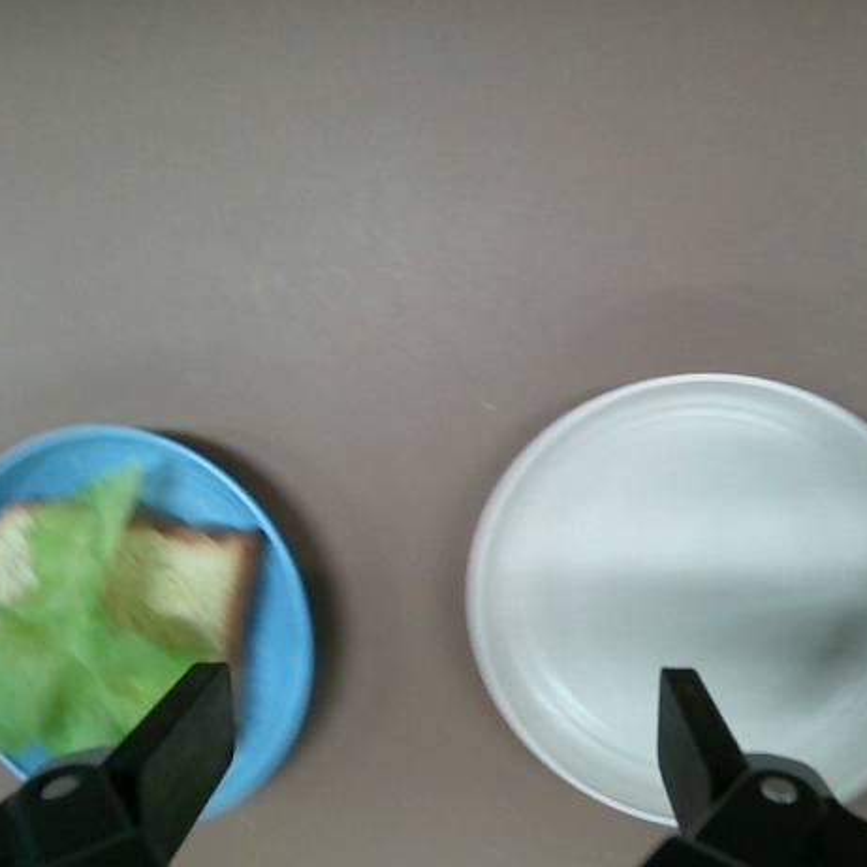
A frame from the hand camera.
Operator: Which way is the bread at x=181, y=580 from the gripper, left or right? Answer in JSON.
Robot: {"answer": "left"}
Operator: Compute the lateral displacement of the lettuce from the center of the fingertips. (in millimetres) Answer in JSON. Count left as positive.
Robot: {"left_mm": 191}
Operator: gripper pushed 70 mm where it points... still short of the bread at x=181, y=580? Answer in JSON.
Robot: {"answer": true}
